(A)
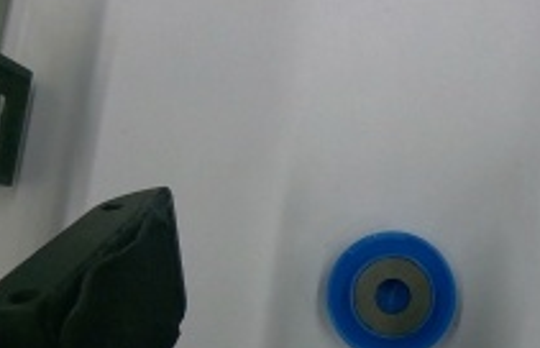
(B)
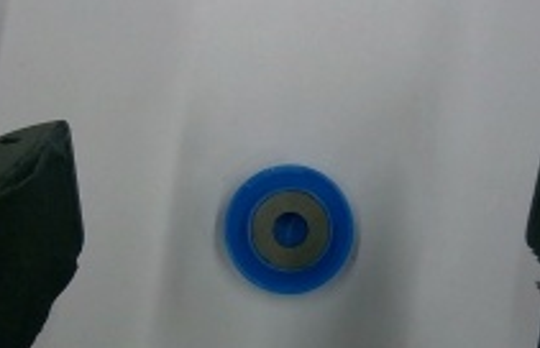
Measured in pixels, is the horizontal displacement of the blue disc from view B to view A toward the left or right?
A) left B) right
B
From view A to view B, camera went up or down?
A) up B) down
B
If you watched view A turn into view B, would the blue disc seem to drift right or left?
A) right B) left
B
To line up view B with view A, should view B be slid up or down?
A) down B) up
A
